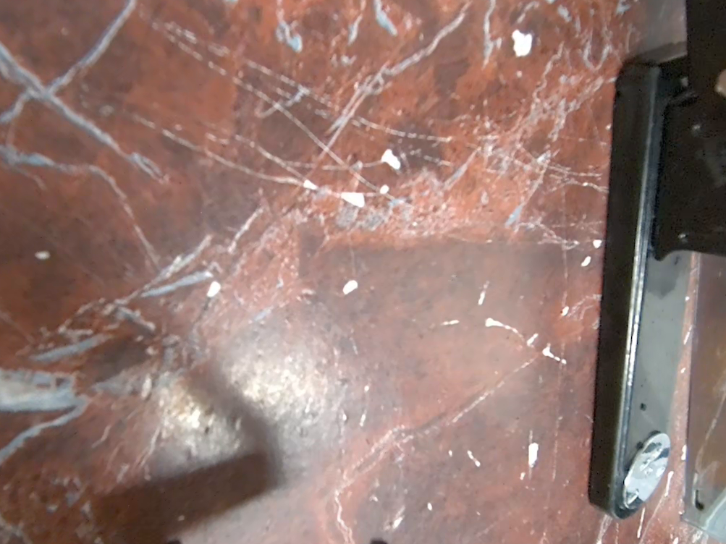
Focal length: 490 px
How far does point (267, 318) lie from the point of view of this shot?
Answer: Roughly 9.4 centimetres from the viewpoint.
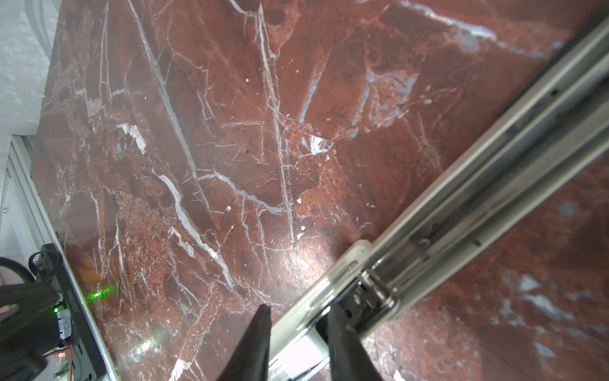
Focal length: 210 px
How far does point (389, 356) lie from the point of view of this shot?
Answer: Roughly 11.3 centimetres from the viewpoint.
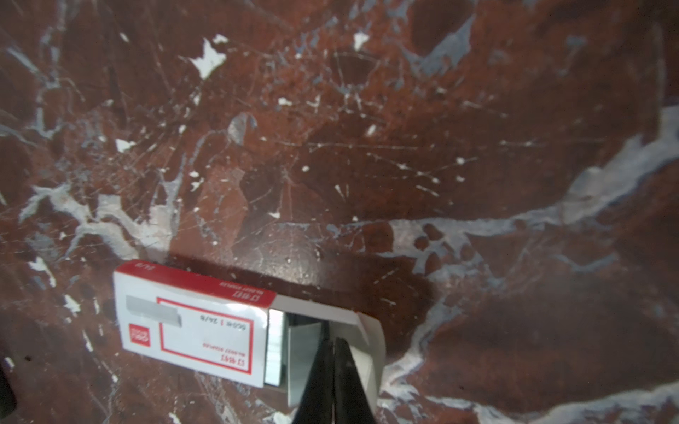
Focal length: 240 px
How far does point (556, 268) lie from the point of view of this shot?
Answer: Roughly 8.0 centimetres from the viewpoint.
